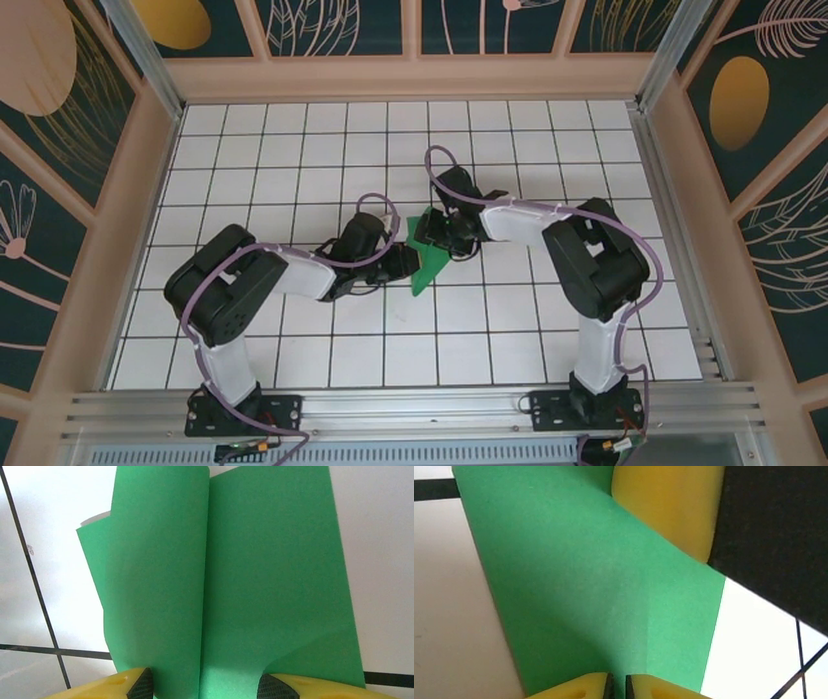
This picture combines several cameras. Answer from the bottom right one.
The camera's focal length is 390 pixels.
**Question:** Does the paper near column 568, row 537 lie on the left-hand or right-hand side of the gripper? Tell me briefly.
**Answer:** Left, that's it.

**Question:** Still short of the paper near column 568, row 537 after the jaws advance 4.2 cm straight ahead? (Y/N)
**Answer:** N

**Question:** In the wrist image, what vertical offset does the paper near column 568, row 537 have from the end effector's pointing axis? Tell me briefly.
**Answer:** Should be 3.3 cm up.

